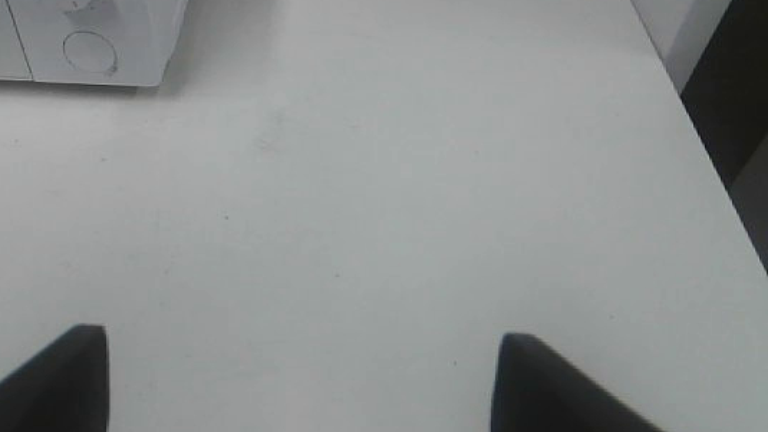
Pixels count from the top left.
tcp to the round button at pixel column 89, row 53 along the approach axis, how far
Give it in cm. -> Roughly 40.6 cm.
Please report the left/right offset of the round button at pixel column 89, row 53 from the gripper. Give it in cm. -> It comes to 14.5 cm to the left.
